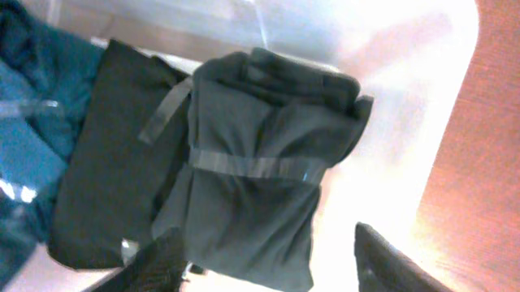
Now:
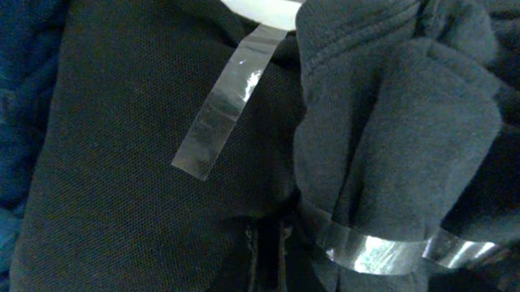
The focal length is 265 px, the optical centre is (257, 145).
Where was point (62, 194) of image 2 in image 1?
[91, 149]
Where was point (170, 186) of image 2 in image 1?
[139, 147]
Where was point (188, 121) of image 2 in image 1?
[149, 120]
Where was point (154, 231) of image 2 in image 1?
[131, 166]
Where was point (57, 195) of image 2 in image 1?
[89, 150]
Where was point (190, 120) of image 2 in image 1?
[150, 120]
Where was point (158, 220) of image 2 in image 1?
[133, 161]
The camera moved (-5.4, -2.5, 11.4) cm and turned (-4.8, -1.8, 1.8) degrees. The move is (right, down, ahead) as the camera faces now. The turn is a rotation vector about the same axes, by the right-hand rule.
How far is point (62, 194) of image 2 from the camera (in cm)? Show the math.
In image 1: (91, 149)
Lens distortion: small
With the camera's turn undone = (91, 149) rotated by (4.8, 1.8, -1.8) degrees = (102, 132)
Shift in y = 132 - 194 = -62 px
Pixels from centre = 132 - 145 = -13 px
Depth = (focal length * move down - pixels from centre * move ahead) / shift = (265 * (-2.5) - (-13) * 11.4) / (-62) = (-662.5 - (-148.2)) / (-62) = -514.3 / (-62) = 8.3 cm
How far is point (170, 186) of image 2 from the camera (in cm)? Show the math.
In image 1: (139, 147)
Lens distortion: small
With the camera's turn undone = (139, 147) rotated by (4.8, 1.8, -1.8) degrees = (148, 128)
Shift in y = 128 - 186 = -58 px
Pixels from centre = 128 - 145 = -17 px
Depth = (focal length * move down - pixels from centre * move ahead) / shift = (265 * (-2.5) - (-17) * 11.4) / (-58) = (-662.5 - (-193.8)) / (-58) = -468.7 / (-58) = 8.1 cm
